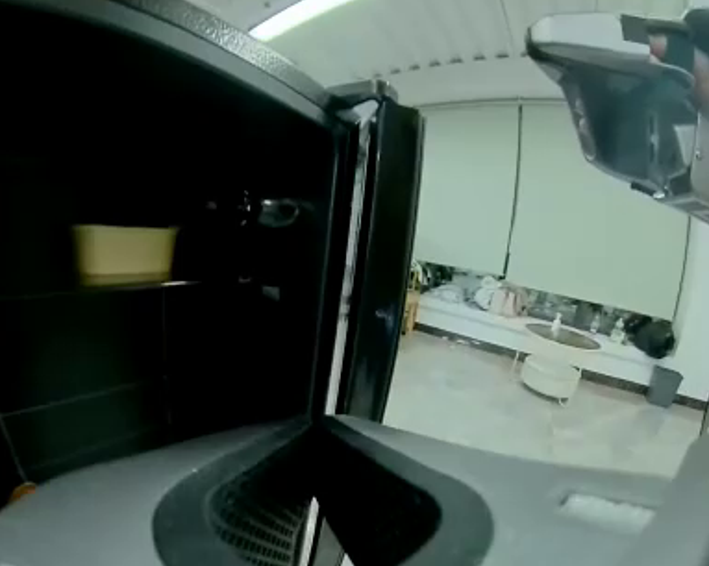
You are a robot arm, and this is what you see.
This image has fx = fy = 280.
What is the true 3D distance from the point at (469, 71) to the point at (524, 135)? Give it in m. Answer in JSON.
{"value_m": 0.95}
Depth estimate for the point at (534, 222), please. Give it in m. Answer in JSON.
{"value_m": 2.74}
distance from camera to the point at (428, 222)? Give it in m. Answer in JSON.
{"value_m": 3.31}
